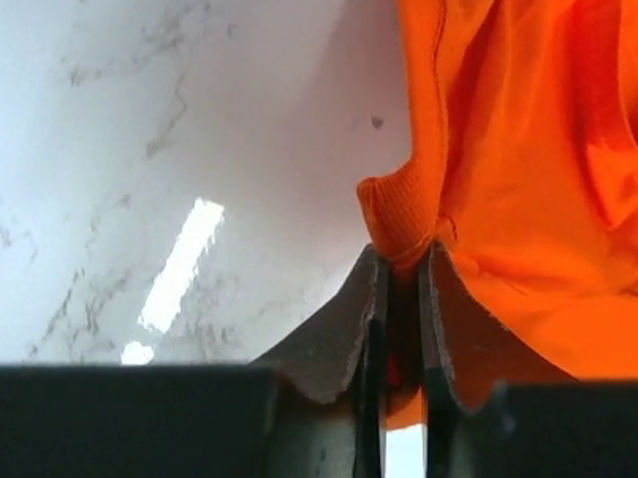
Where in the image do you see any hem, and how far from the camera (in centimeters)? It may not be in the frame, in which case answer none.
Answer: (406, 211), 12.9 cm
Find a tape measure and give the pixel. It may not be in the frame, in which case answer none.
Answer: none
